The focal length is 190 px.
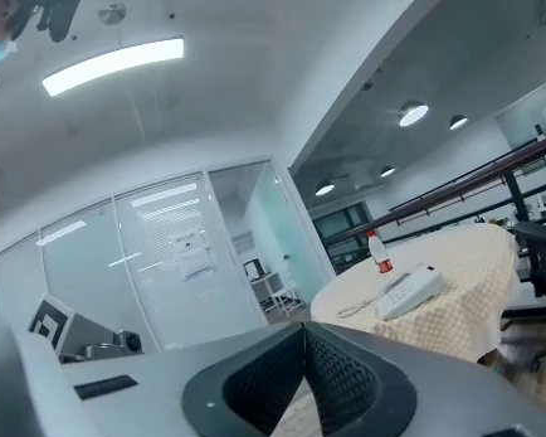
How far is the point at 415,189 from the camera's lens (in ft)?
18.576

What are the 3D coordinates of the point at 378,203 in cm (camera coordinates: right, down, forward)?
(404.6, -63.3, 664.1)

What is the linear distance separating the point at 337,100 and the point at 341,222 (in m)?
5.004

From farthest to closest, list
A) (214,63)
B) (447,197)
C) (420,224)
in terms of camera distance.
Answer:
(420,224)
(214,63)
(447,197)

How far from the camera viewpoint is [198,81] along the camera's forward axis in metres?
2.238

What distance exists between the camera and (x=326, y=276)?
2.255 m

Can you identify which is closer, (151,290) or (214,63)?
(151,290)

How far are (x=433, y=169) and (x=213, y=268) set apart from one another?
6.989 m

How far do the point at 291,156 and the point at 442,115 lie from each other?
16.040ft

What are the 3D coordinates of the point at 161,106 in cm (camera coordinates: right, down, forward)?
(-161.0, -157.6, 237.2)

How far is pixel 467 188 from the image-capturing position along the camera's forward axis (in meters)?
0.830

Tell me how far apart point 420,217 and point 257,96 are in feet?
23.064

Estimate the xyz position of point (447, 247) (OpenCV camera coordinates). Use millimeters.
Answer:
(784, 124, 637)

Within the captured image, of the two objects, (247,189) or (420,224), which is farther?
(420,224)

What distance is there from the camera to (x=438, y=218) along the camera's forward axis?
17.403 feet

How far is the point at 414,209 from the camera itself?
1239 millimetres

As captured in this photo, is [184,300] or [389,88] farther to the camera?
[389,88]

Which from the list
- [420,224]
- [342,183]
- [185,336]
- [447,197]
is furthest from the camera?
[420,224]

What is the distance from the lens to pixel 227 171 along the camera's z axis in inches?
96.53

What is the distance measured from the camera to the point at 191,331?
5.705 feet

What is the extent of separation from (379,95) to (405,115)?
4.656 feet

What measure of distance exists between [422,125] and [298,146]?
4.690 metres

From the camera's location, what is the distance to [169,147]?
228.8 centimetres
